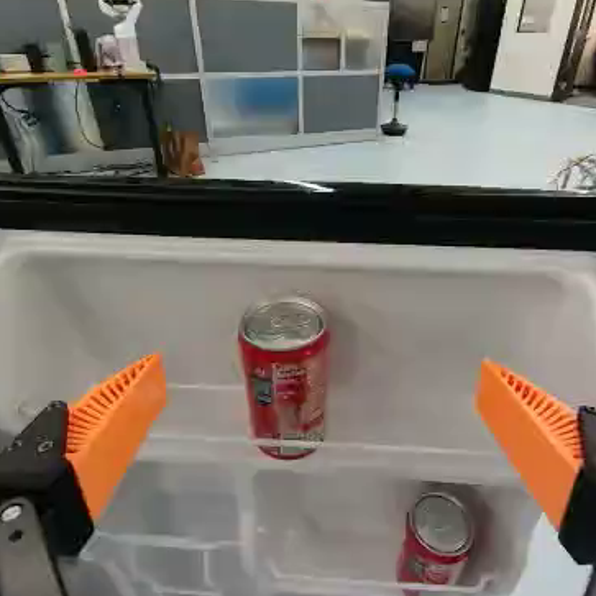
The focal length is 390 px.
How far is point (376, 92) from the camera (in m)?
3.902
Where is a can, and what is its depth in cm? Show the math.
Pixel: (283, 337)
Edge pixels: (279, 439), (286, 298)
Size in the image = sqrt((286 - 279)**2 + (439 - 298)**2) = 141 px
Physical size ~ 9.1 cm
Depth = focal length * physical size / size in the image = 390 * 9.1 / 141 = 25.2 cm
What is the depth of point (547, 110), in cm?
607.9
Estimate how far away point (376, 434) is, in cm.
31.8
